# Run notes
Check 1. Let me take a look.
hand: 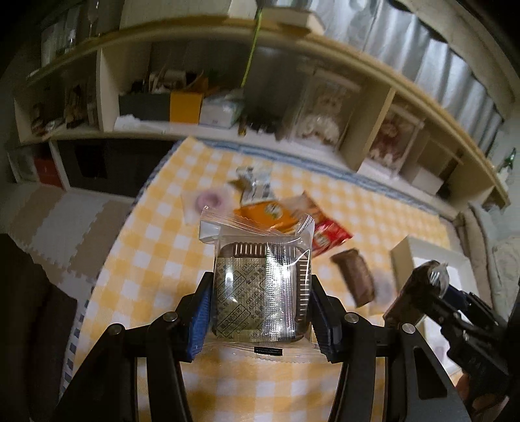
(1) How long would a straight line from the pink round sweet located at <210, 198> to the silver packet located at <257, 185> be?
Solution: 7.9 cm
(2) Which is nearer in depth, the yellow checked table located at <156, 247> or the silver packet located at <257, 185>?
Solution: the yellow checked table
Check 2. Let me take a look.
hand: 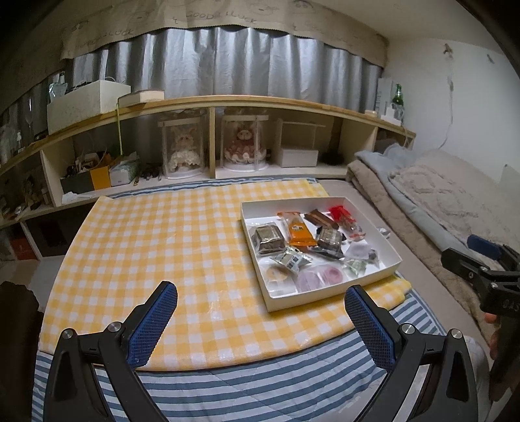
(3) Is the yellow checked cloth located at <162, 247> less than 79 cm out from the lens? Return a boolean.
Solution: true
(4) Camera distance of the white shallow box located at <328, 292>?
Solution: 33.9 cm
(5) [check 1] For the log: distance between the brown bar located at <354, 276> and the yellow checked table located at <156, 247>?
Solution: 27.4 cm
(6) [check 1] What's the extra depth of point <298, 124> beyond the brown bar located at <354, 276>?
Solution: 15.5 cm
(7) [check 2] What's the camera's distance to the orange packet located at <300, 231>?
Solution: 45.3 cm
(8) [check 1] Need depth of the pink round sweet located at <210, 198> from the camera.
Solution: 30.0 cm
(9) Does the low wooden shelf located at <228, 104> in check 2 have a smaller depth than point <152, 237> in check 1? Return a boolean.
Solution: false
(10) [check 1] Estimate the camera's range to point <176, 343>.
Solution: 6.2 cm
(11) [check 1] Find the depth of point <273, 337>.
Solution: 8.9 cm
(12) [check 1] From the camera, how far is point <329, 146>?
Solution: 46.9 cm
